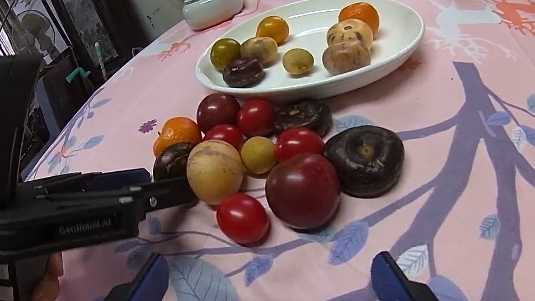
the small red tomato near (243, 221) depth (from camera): 14.8 centimetres
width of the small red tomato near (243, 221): 3.2 centimetres
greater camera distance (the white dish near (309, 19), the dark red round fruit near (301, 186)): The white dish
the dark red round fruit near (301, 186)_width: 3.9 centimetres
